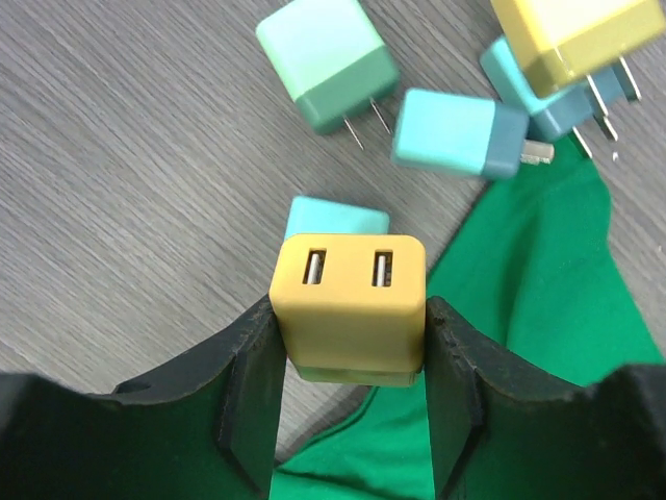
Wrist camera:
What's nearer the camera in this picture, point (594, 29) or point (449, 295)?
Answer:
point (594, 29)
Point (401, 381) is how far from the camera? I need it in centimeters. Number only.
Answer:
13.4
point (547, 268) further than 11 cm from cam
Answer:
Yes
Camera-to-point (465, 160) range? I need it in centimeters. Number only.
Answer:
15.8
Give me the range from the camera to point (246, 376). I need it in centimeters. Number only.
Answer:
9.4
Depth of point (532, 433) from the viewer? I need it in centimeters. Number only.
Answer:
5.1
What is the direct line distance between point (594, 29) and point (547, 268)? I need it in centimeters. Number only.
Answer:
9.3
